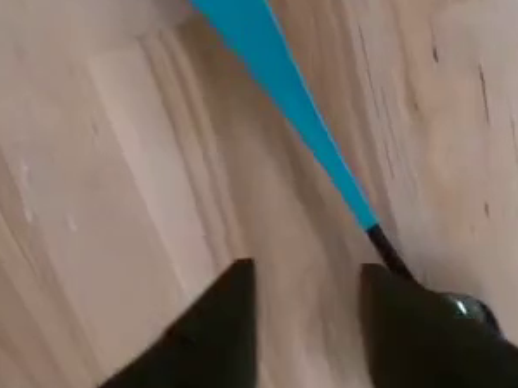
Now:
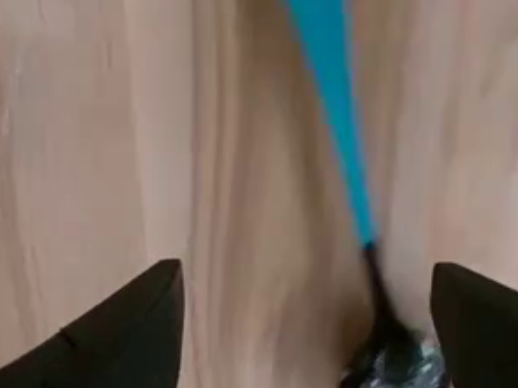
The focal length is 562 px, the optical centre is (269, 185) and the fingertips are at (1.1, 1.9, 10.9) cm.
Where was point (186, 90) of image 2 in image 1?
[169, 141]
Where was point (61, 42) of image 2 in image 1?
[54, 132]
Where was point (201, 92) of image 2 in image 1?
[183, 139]
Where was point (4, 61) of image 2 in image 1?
[12, 163]
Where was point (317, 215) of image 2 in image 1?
[319, 216]
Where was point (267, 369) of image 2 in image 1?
[323, 364]
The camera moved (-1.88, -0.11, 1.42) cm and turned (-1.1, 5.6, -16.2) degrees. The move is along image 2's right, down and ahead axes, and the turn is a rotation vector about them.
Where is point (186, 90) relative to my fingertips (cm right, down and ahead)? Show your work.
Same point in image 1: (169, 141)
Lens distortion: small
Corrected for the turn = (169, 141) rotated by (1.1, -5.6, 16.2) degrees = (130, 95)
Parallax in x = 130 - 186 = -56 px
Pixels from centre = 130 - 269 = -139 px
Depth = (focal length · move right - pixels from centre · move ahead) / parallax = (562 · (-1.88) - (-139) · 1.42) / (-56) = (-1056.56 - (-197.38)) / (-56) = -859.18 / (-56) = 15.3 cm
Right of the camera = (x - centre x) · depth / focal length = (186 - 269) · 15.3 / 562 = -2.3 cm
Down from the camera = (y - centre y) · depth / focal length = (90 - 185) · 15.3 / 562 = -2.6 cm
From the fingertips = (right, down, depth) - fingertips = (-2.3, -2.6, 15.3) - (1.1, 1.9, 10.9) = (-3.4, -4.5, 4.4) cm
Between the fingers? no
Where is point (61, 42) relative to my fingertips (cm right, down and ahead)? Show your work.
Same point in image 1: (54, 132)
Lens distortion: small
Corrected for the turn = (54, 132) rotated by (1.1, -5.6, 16.2) degrees = (15, 50)
Parallax in x = 15 - 61 = -46 px
Pixels from centre = 15 - 269 = -254 px
Depth = (focal length · move right - pixels from centre · move ahead) / parallax = (562 · (-1.88) - (-254) · 1.42) / (-46) = (-1056.56 - (-360.68)) / (-46) = -695.88 / (-46) = 15.1 cm
Right of the camera = (x - centre x) · depth / focal length = (61 - 269) · 15.1 / 562 = -5.6 cm
Down from the camera = (y - centre y) · depth / focal length = (42 - 185) · 15.1 / 562 = -3.8 cm
From the fingertips = (right, down, depth) - fingertips = (-5.6, -3.8, 15.1) - (1.1, 1.9, 10.9) = (-6.7, -5.7, 4.2) cm
Between the fingers? no
